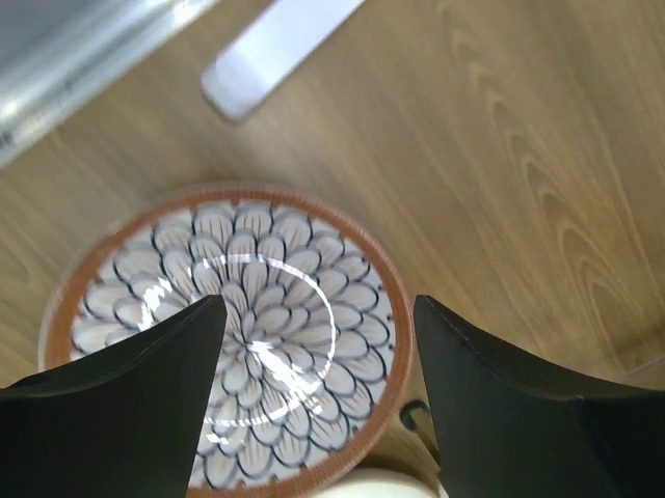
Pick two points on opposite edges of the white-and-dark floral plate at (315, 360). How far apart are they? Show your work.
Physical span ≈ 20.0 cm
Edge pixels: (121, 228), (371, 445)
Apparent span = √((371 - 121)² + (445 - 228)²) = 331 px
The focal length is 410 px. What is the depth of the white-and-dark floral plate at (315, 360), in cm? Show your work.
Distance = focal length · physical span / apparent span = 410 · 20.0 / 331 = 24.8 cm
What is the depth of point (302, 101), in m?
0.240
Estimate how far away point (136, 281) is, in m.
0.227
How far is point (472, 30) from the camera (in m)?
0.253
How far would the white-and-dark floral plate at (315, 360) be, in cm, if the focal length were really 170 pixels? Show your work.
Distance = focal length · physical span / apparent span = 170 · 20.0 / 331 = 10.3 cm
